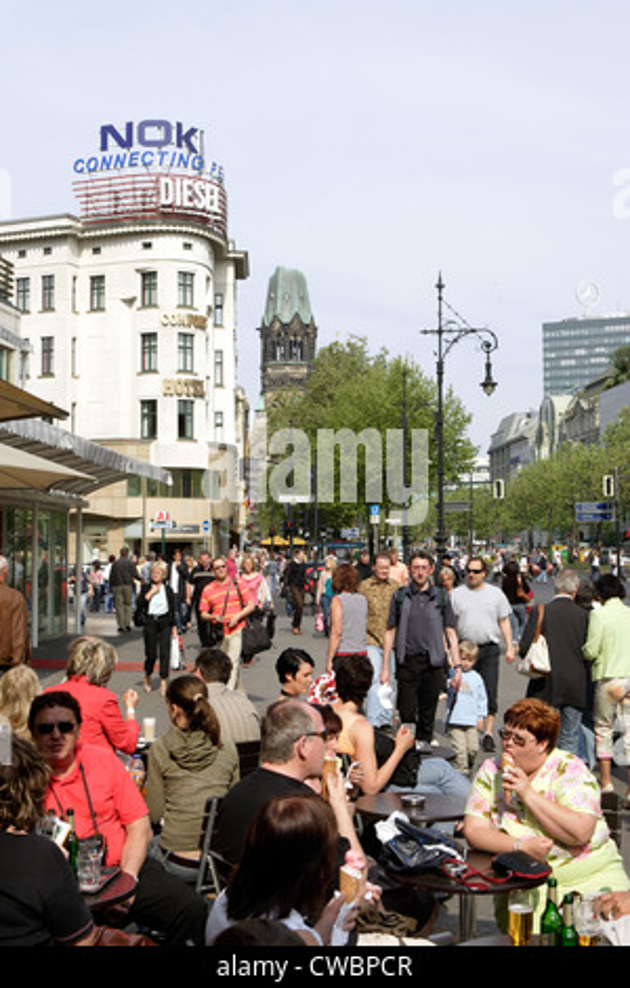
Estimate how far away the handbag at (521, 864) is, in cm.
457.8
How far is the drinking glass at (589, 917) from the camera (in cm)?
404.3
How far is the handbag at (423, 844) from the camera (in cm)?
484.0
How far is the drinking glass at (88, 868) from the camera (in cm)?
465.6
